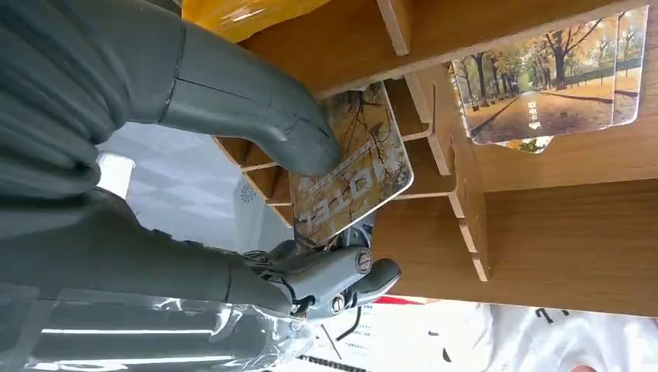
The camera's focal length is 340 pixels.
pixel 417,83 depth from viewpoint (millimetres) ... 105
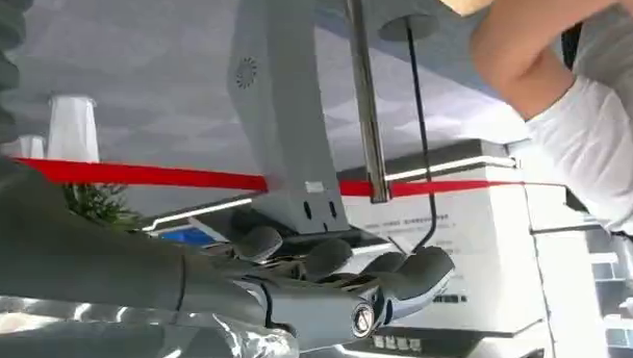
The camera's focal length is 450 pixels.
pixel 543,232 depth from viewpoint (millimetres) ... 5283
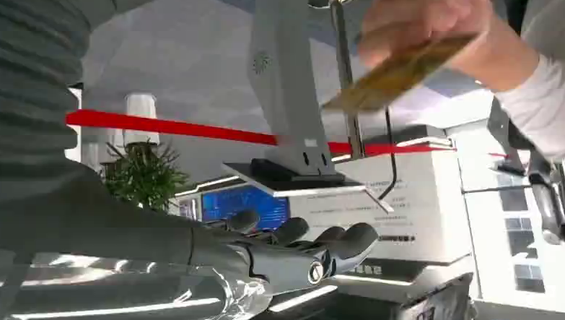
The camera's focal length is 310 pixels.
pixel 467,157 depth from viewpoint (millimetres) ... 5113
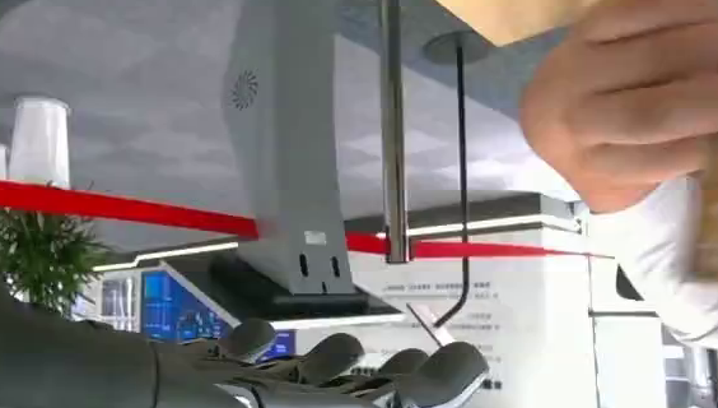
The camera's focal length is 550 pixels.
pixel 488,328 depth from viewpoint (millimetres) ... 5097
